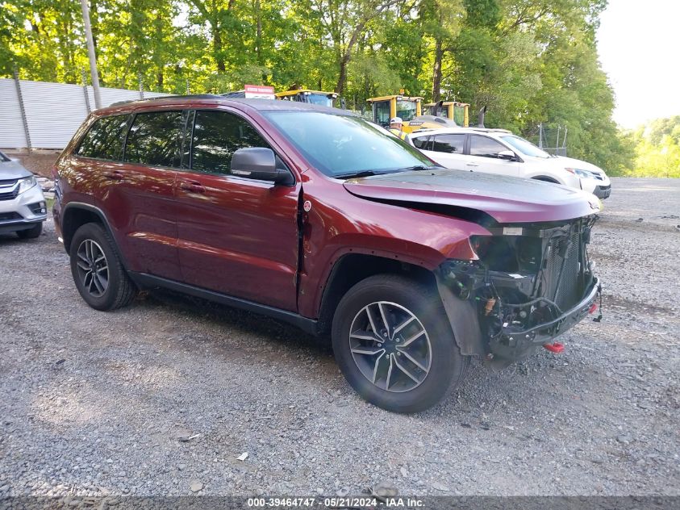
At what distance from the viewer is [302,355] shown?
401 cm

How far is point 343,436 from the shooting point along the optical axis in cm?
293

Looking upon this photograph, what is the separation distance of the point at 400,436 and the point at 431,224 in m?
1.21

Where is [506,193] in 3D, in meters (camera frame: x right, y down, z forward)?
(0.95, -0.35, 2.92)

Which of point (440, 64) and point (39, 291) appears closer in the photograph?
point (39, 291)

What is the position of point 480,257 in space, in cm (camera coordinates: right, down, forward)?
(76, 2, 277)

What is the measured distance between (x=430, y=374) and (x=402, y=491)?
0.68 m

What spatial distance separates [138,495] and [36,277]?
15.4 feet

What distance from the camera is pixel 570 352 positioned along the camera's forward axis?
13.2ft

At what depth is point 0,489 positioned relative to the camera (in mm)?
2458

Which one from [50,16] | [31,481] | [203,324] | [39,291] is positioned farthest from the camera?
[50,16]

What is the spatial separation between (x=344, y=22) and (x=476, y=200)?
101 ft

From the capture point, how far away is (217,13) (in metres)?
27.0

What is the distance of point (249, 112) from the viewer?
12.3 feet

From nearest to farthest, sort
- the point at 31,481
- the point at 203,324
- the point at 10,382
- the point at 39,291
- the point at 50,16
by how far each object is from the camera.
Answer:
the point at 31,481
the point at 10,382
the point at 203,324
the point at 39,291
the point at 50,16

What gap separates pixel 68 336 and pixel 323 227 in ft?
8.63

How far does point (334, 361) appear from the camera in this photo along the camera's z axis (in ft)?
12.8

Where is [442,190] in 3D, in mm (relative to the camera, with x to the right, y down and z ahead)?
(588, -368, 2941)

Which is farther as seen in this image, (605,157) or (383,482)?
(605,157)

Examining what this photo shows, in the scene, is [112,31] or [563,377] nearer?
[563,377]

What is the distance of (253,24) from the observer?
1075 inches

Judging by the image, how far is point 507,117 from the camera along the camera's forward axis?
123ft

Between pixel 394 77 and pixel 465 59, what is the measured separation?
6385 mm
